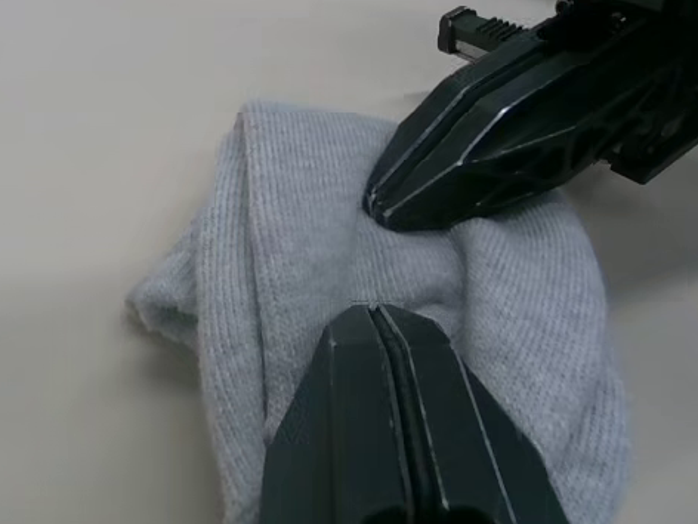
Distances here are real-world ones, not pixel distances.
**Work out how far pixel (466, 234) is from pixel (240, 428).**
6.2 cm

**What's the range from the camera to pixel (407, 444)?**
6.2 cm

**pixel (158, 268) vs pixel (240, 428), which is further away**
pixel (158, 268)

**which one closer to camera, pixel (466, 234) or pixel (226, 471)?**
pixel (226, 471)

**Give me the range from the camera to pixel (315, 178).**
11.6 cm

